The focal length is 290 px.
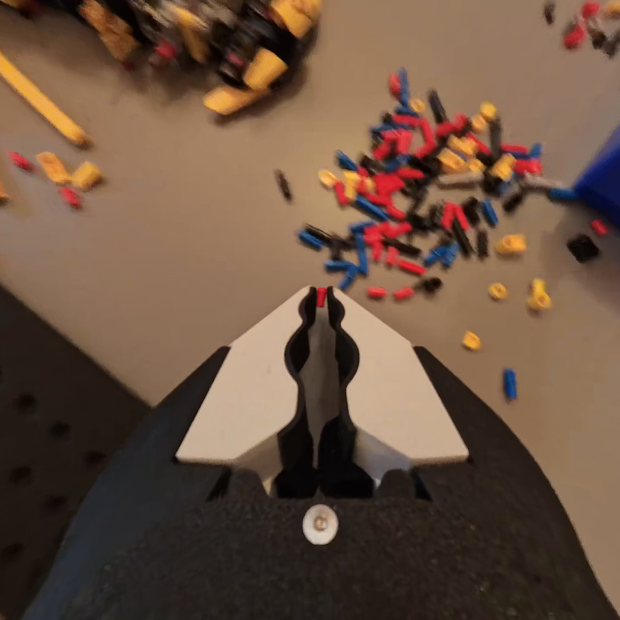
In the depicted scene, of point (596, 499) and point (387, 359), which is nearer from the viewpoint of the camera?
point (387, 359)

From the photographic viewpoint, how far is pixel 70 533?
5.3 centimetres

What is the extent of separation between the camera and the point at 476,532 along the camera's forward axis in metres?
0.04

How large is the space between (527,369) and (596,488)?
0.07 m

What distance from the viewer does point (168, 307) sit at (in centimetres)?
17.1

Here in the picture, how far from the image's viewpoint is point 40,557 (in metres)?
0.13

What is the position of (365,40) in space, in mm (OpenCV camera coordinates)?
(37, -173, 196)

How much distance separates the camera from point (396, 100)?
0.19 m

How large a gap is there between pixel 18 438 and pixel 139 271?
9.6cm

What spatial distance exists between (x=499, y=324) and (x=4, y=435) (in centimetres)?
25.7

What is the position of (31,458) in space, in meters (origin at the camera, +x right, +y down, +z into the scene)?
(-0.128, 0.069, 0.141)

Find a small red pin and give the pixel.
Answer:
(321, 297)

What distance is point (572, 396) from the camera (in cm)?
15.6

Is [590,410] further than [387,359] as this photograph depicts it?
Yes

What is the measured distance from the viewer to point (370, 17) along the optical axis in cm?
19.8

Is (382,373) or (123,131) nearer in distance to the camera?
(382,373)

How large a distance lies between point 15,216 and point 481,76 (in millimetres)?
296

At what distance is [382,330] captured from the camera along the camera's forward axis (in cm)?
10.2
